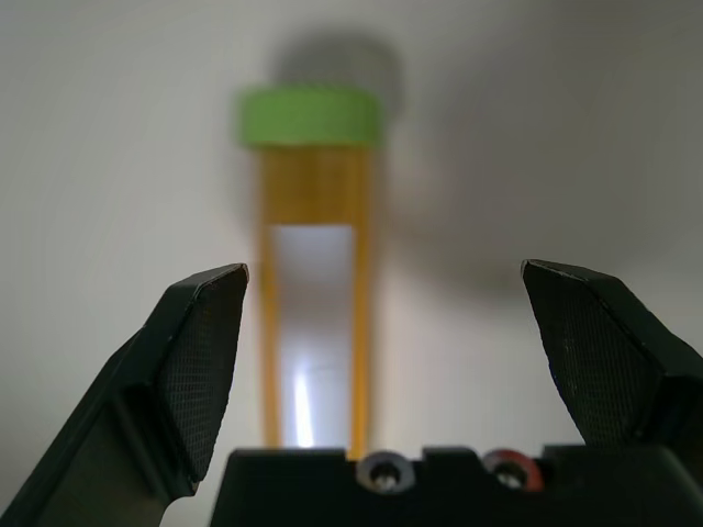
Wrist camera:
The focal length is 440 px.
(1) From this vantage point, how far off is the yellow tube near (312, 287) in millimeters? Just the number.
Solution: 109
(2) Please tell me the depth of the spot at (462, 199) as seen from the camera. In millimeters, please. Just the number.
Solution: 120
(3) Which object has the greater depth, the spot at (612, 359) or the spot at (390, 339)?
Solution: spot at (390, 339)
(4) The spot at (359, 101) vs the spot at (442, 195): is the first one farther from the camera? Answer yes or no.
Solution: No.
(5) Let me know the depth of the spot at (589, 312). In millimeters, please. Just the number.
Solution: 77
